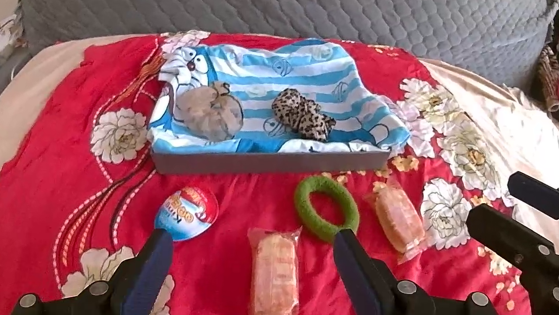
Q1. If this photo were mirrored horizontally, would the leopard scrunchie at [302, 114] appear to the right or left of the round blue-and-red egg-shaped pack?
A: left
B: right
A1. A: left

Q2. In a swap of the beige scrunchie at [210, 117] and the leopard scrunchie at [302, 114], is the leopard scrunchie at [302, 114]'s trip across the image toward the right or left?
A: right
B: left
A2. B: left

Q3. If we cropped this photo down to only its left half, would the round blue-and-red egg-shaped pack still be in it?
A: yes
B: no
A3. A: yes

